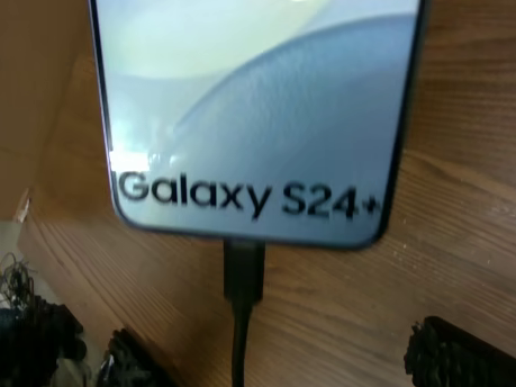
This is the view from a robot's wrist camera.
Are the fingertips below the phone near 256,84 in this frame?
Yes.

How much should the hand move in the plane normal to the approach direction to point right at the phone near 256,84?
Right 0.1in, up 2.4in.

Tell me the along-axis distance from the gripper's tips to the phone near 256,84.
0.7in.

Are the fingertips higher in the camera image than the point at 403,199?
No.

